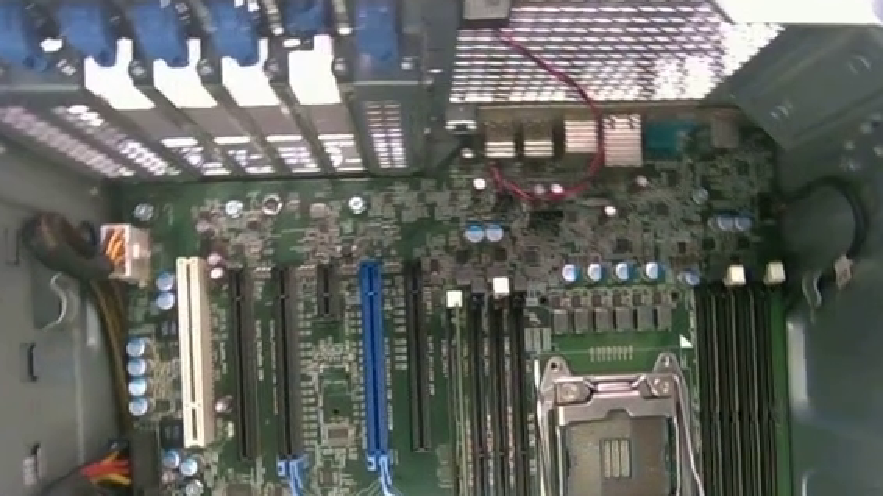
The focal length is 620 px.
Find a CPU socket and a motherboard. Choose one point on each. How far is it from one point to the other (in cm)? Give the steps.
CPU socket: pixel (621, 484), depth ≈ 30.6 cm
Motherboard: pixel (386, 373), depth ≈ 30.1 cm
Difference in the image plane ≈ 12.9 cm
Depth difference = 30.6 - 30.1 = 0.5 cm
Straight-line distance = √(difference in the image plane² + depth difference²) = √(12.9² + 0.5²) = 12.9 cm
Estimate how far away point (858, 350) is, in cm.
26.8
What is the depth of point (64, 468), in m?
0.250
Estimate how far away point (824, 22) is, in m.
0.177
